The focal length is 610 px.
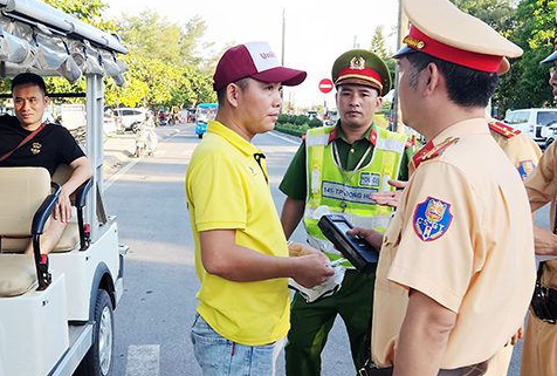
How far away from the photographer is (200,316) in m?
2.20

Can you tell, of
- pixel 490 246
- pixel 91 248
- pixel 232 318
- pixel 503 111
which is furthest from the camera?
pixel 503 111

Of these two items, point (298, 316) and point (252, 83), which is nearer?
point (252, 83)

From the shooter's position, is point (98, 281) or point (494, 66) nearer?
point (494, 66)

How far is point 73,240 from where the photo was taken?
11.9 ft

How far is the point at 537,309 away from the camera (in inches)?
98.7

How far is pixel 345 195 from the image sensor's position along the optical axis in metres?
3.31

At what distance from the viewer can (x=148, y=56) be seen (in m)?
73.7

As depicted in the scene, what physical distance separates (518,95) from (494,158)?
129 ft

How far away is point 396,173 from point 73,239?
193cm

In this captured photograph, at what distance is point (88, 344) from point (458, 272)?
259 cm

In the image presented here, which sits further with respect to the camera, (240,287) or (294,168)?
(294,168)

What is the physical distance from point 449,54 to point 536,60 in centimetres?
3312

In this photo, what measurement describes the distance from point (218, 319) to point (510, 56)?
123 centimetres

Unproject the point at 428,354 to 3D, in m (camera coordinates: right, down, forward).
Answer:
(0.36, 0.40, 1.52)

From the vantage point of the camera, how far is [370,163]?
3292 mm

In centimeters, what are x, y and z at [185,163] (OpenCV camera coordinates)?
(-303, -80, 1963)

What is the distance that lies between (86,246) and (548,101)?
1482 inches

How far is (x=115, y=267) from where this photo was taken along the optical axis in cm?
432

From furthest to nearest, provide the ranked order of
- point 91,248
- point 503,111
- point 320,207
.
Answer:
point 503,111 → point 91,248 → point 320,207

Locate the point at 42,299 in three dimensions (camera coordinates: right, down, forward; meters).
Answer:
(-1.11, 0.52, 2.82)

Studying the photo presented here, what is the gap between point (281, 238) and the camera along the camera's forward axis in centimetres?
220

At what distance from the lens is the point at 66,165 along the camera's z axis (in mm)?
4141
